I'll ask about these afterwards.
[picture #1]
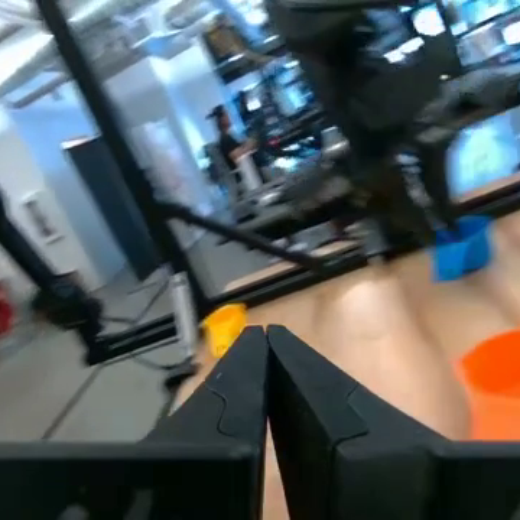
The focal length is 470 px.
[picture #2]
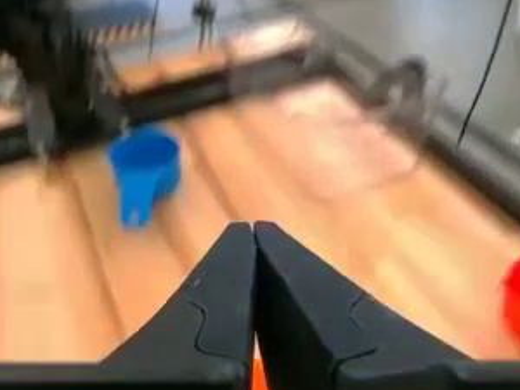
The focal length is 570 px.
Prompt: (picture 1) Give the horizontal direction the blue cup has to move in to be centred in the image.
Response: Left

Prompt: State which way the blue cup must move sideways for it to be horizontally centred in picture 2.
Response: Right

